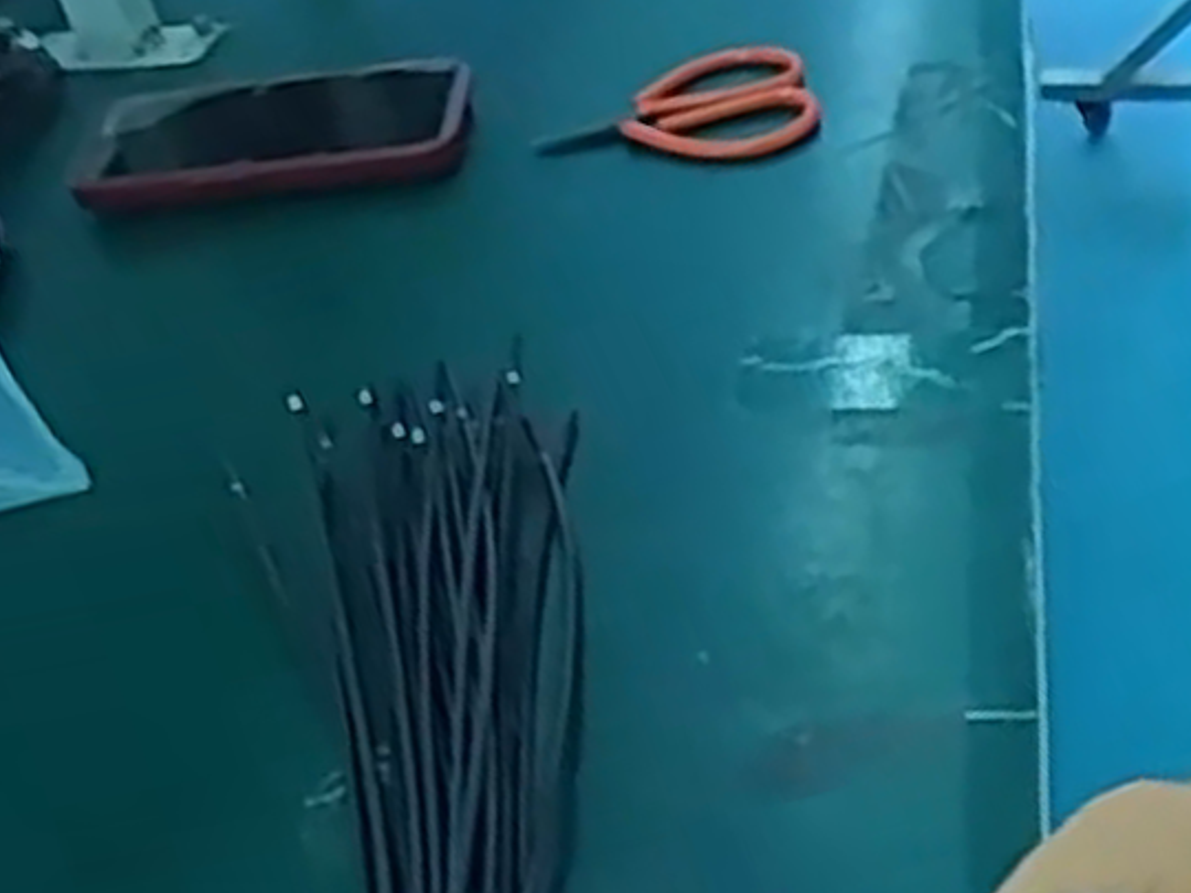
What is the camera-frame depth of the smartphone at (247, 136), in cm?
74.4
